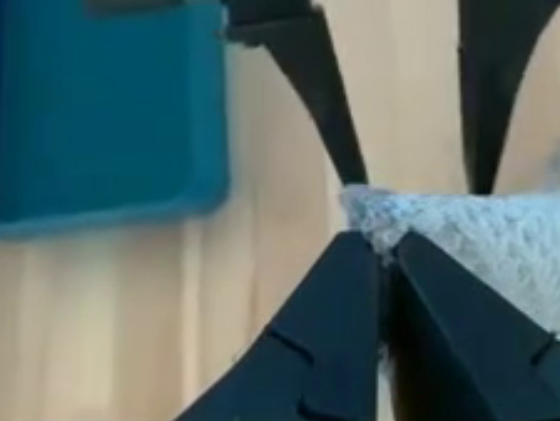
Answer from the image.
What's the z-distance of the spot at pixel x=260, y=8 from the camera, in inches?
Looks like 9.5 in.
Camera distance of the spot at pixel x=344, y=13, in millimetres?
511 mm, roughly.
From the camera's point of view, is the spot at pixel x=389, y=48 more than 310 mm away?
Yes.
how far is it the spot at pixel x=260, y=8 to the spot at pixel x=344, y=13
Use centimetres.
28.3 cm
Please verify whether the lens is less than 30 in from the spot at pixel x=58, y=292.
Yes.
